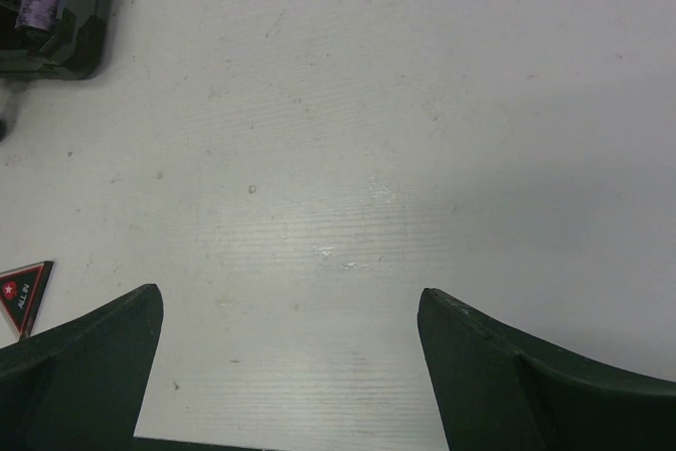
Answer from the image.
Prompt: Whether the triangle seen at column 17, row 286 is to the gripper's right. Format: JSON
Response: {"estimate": false}

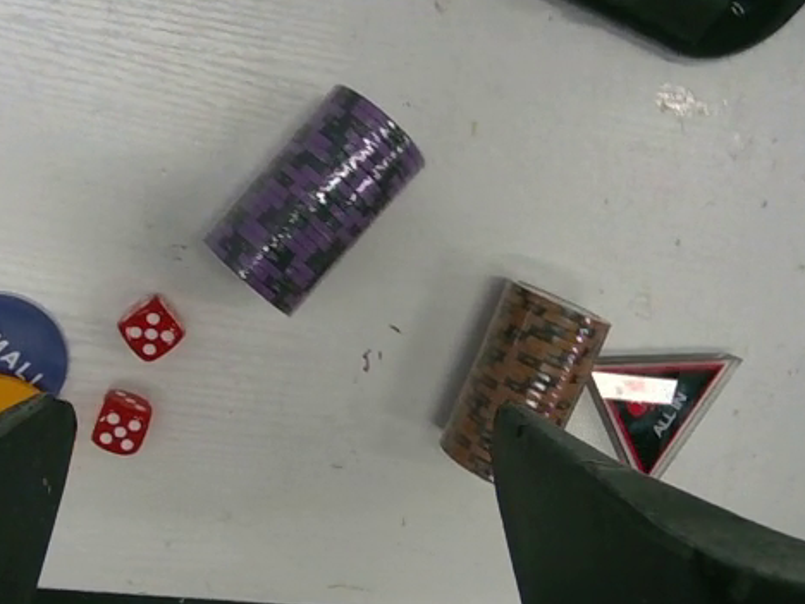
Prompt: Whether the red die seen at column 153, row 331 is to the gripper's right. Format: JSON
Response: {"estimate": false}

